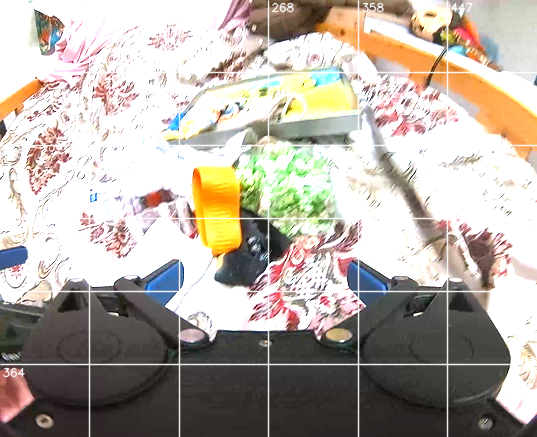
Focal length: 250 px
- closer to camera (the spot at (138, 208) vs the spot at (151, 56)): spot at (138, 208)
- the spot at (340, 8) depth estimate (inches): 23.6
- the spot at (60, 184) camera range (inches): 15.4
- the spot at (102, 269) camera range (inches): 11.0
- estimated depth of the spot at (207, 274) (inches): 10.8
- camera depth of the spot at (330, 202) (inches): 11.6
